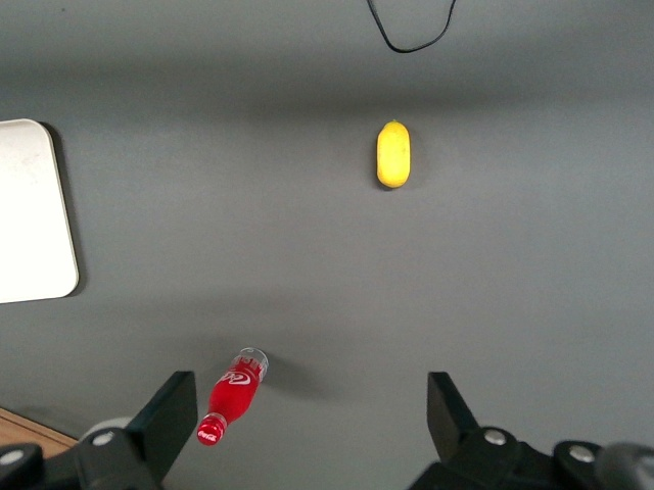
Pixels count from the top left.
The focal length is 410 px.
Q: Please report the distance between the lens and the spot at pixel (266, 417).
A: 62.2 cm
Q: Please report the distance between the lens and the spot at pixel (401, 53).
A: 53.9 cm
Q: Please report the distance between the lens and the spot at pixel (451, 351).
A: 59.9 cm
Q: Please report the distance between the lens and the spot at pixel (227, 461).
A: 63.6 cm
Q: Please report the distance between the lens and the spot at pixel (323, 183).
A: 56.7 cm
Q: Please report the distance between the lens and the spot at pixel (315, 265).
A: 58.5 cm
